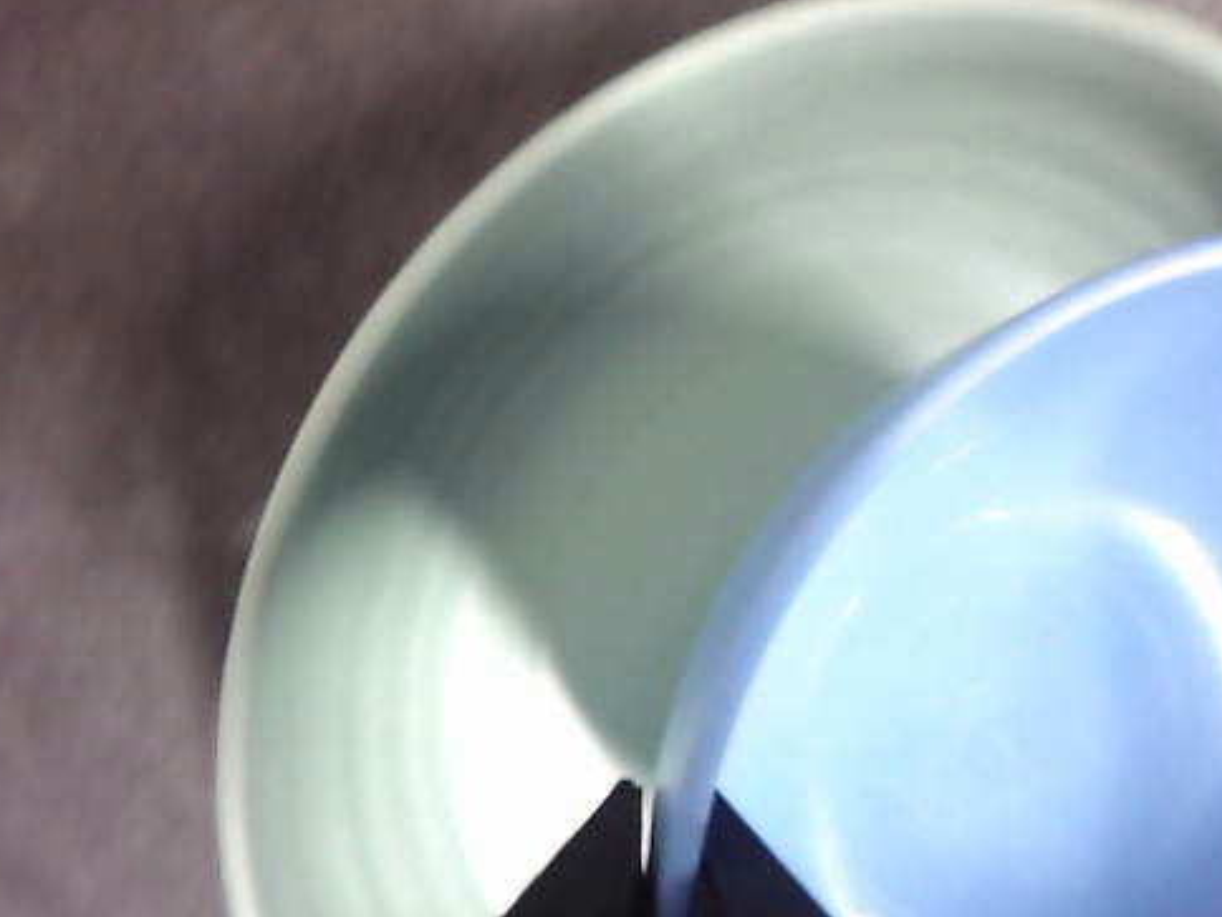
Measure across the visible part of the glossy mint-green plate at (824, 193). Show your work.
Physical size: about 16.1 cm
Edges: (220, 764), (1186, 23)
Size in pixels = sqrt((1186 - 220)^2 + (764 - 23)^2) = 1217 px
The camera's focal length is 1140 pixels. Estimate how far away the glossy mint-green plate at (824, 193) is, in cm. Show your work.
Depth = focal length * physical size / size in pixels = 1140 * 16.1 / 1217 = 15.1 cm
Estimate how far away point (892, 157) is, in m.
0.17
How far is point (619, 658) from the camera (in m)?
0.17
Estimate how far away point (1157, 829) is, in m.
0.17
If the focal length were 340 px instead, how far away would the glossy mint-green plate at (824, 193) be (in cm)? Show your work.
Depth = focal length * physical size / size in pixels = 340 * 16.1 / 1217 = 4.5 cm
